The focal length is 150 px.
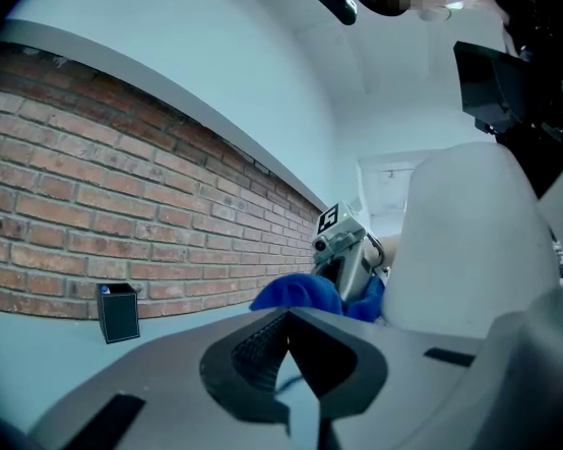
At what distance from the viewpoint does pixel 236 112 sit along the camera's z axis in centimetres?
48.6

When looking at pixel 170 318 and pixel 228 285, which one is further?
pixel 228 285

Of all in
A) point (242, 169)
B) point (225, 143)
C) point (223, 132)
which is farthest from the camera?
point (242, 169)

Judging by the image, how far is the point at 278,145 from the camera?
2.313 feet

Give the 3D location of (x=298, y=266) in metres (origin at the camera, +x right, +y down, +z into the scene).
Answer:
(0.124, 0.310, 1.110)

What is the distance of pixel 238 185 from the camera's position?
0.674 meters

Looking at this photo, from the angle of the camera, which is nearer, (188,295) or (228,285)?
(188,295)

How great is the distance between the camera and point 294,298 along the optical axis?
12.4 cm

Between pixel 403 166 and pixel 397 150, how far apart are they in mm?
2000

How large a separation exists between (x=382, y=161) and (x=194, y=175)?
192.6 centimetres

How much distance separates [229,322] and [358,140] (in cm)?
209.4

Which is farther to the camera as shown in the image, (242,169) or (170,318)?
(242,169)

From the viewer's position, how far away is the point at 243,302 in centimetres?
67.0

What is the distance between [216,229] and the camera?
0.583 m

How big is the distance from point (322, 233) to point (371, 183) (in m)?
4.145

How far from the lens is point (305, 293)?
0.125 metres

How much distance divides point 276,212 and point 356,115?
6.152ft

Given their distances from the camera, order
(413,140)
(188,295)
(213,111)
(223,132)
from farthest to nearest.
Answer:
(413,140), (223,132), (188,295), (213,111)

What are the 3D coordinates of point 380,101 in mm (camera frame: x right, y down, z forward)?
(1288, -1657, 1492)

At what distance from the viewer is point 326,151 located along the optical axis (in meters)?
1.336

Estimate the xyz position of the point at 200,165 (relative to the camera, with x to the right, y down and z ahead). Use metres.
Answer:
(-0.304, -0.227, 0.524)

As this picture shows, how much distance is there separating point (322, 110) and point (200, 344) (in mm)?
1858

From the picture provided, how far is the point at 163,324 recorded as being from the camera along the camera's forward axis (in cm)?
34.3
